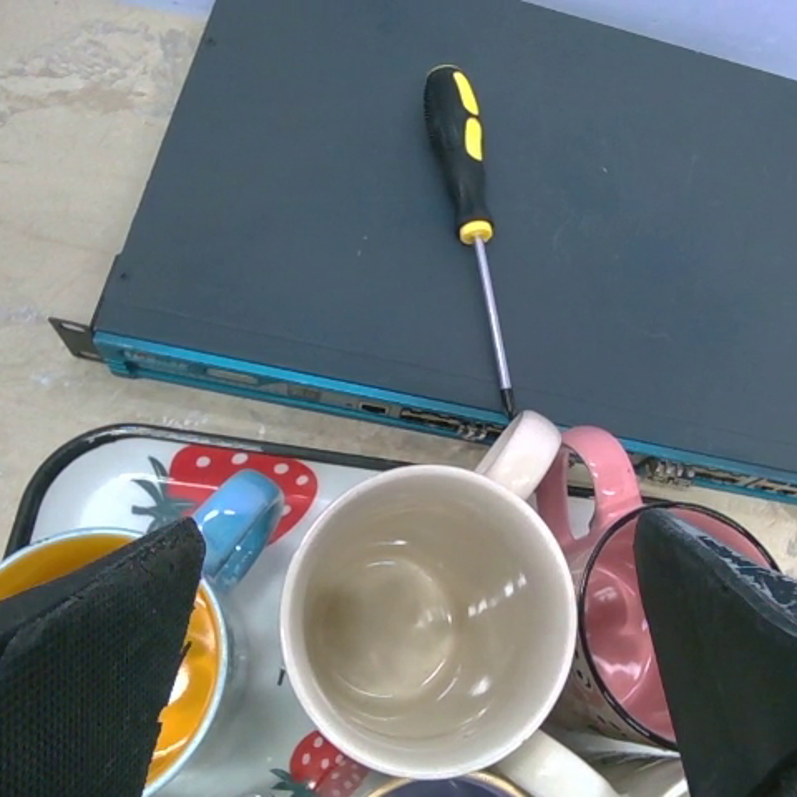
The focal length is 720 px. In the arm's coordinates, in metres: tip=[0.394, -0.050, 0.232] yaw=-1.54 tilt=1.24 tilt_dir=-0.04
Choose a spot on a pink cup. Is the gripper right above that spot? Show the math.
Pink cup: at (613, 696)
Spot straight below the gripper: (353, 627)
Gap right in the picture ≈ 0.077 m
Gap up in the picture ≈ -0.031 m
Picture right, in the arm's axes = (cos(yaw), sin(yaw)) = (cos(-1.54), sin(-1.54)) = (0.031, -1.000)
Picture up, in the arm's axes = (-sin(yaw), cos(yaw)) = (1.000, 0.031)
Move = gap right × picture right + gap up × picture up = 0.077 × (0.031, -1.000) + (-0.031) × (1.000, 0.031) = (-0.029, -0.078) m
New position = tip + move = (0.394, -0.050) + (-0.029, -0.078) = (0.365, -0.128) m
Distance to move = √((-0.029)² + (-0.078)²) = 0.083 m
Lined up (within 0.02 m)? 0.083 ≥ 0.02, so no
